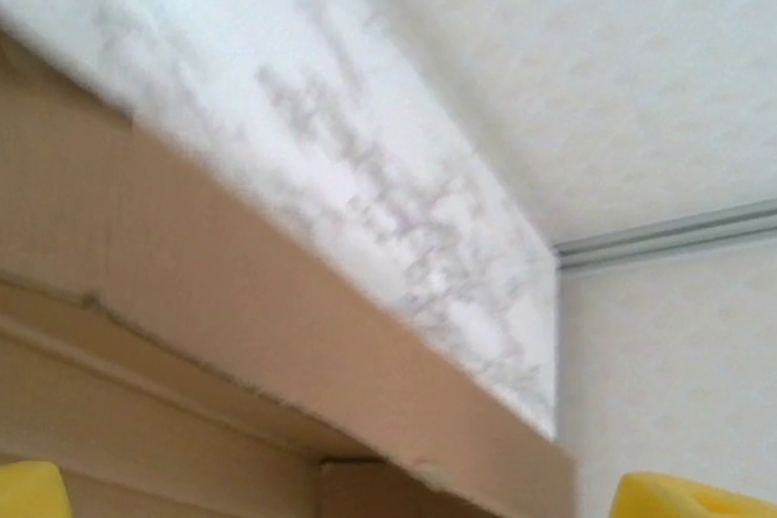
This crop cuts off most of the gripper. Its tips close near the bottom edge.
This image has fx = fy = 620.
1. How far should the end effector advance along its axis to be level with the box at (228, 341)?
approx. 1.7in
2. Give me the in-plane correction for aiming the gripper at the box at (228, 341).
1.0in to the left / 0.1in up
